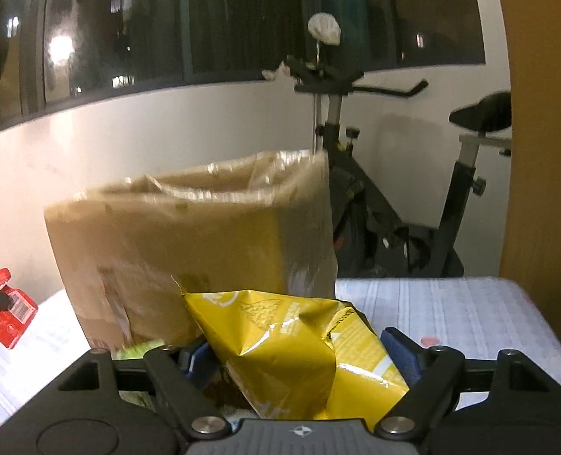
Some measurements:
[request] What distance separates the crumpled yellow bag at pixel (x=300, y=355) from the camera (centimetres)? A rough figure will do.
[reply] The depth is 10 centimetres.
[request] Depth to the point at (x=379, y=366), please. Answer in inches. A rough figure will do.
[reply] The depth is 4 inches.
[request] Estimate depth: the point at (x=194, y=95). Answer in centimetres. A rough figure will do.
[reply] Roughly 130 centimetres from the viewpoint.
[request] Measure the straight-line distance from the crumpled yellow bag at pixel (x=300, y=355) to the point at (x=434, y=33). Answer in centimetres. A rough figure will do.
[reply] Around 168 centimetres, point to point.
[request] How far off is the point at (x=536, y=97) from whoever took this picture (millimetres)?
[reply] 377 millimetres or so.
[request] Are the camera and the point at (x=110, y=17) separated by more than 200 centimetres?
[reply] no
